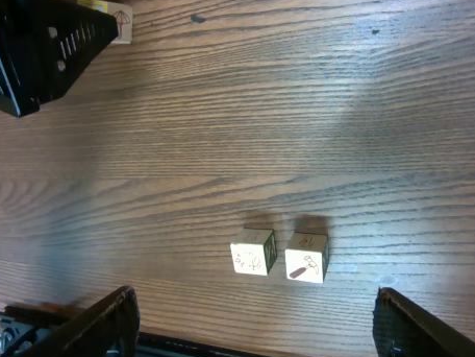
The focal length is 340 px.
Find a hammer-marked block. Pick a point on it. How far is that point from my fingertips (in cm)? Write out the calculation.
Where the fingertips would meet: pixel (253, 305), depth ≈ 9.5 cm
Hammer-marked block: pixel (306, 252), depth ≈ 26.8 cm
Forward = object depth - fingertip depth = 26.8 - 9.5 = 17.3 cm
Right of the fingertips ≈ 4.2 cm
Down from the fingertips ≈ 2.1 cm
Straight-line distance = sqrt(forward^2 + right^2 + down^2) = sqrt(17.3^2 + 4.2^2 + 2.1^2) = 17.9 cm
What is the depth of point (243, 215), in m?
0.31
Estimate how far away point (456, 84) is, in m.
0.22
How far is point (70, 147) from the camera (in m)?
0.36
